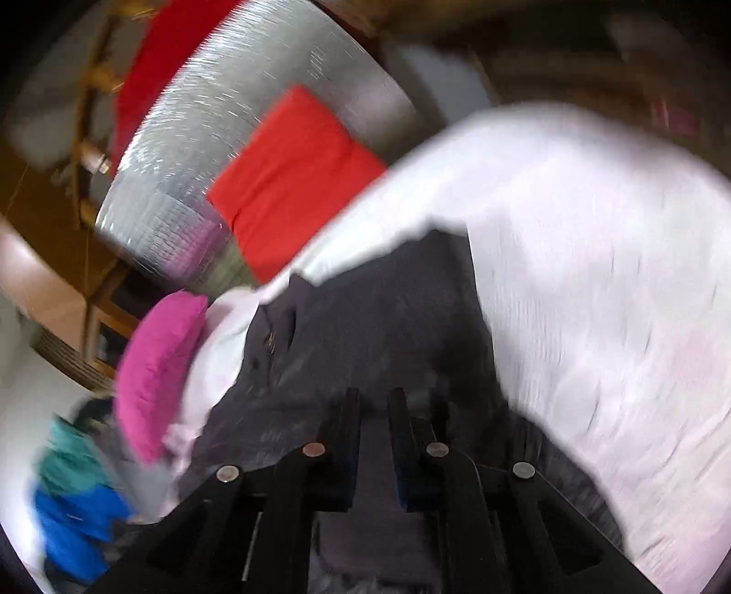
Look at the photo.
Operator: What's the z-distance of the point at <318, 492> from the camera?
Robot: I'd estimate 6.6cm.
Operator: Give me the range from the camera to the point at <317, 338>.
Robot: That's 28.3cm.
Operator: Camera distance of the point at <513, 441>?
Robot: The point at <513, 441> sits about 12.5cm away.
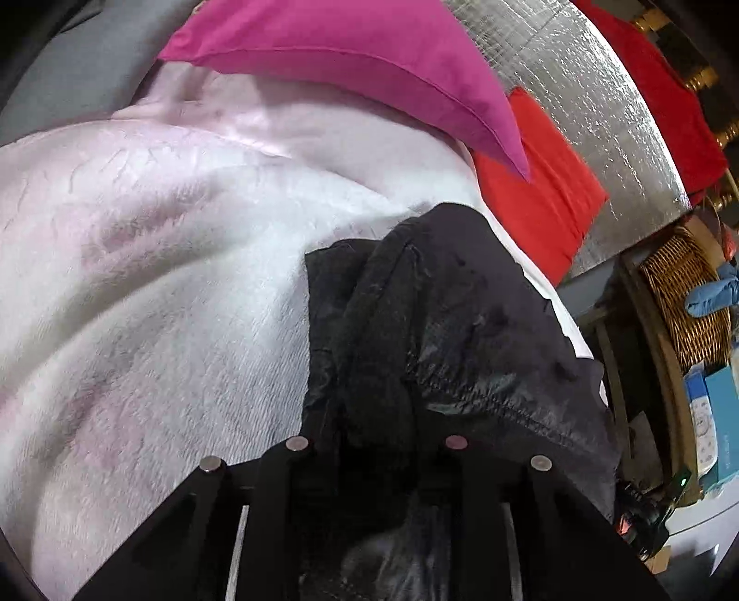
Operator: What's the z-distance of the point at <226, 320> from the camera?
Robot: I'd estimate 12.8cm.
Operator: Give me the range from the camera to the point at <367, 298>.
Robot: That's 13.3cm.
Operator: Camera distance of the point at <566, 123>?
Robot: The point at <566, 123> sits about 46.6cm away.
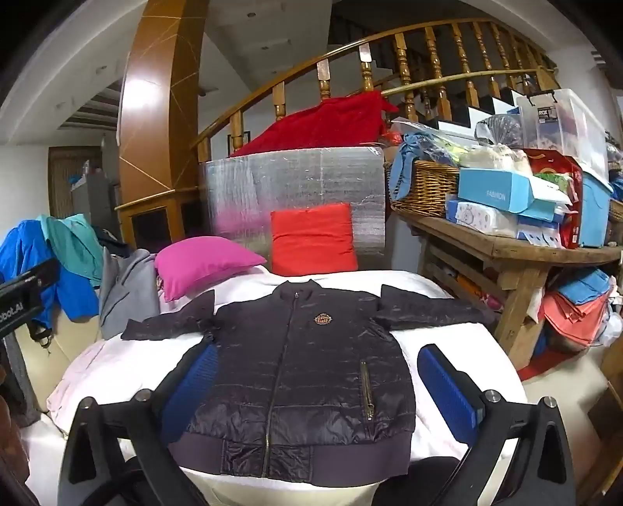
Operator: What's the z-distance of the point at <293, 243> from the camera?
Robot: I'd estimate 112.7cm.
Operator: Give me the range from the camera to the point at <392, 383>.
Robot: That's 39.3cm.
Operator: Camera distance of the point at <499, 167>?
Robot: The point at <499, 167> sits about 51.4cm away.
